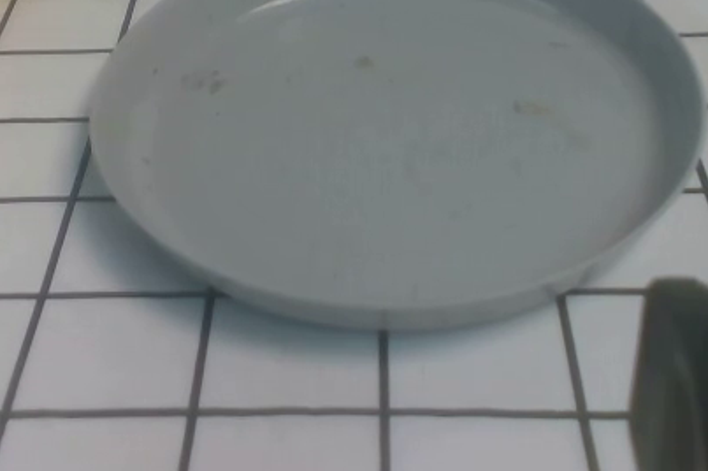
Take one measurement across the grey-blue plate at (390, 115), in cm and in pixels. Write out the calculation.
True size ≈ 18.3 cm
Edges: (88, 130), (703, 130)
Size in the image = 703 - 88 = 615 px
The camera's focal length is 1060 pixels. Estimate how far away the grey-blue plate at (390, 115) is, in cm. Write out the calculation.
Distance from the camera = focal length × true size / size in the image = 1060 × 18.3 / 615 = 31.5 cm
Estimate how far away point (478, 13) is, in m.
0.390
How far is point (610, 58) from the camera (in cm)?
35.9
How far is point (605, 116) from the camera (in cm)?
34.0
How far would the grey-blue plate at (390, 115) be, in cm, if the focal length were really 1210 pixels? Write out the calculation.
Distance from the camera = focal length × true size / size in the image = 1210 × 18.3 / 615 = 36.0 cm
